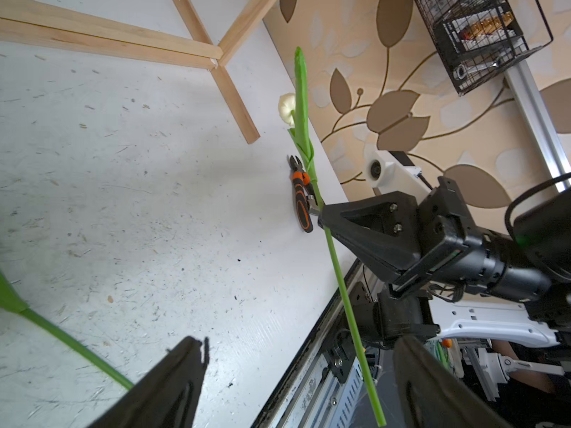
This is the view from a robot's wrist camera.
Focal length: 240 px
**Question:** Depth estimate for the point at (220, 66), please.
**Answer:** 40.5 cm

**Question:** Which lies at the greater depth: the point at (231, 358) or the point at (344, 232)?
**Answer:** the point at (231, 358)

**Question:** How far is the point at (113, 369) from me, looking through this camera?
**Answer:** 20.9 cm

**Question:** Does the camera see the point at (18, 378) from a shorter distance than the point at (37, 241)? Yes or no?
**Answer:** yes

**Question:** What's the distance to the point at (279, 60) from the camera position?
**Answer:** 61.7 cm

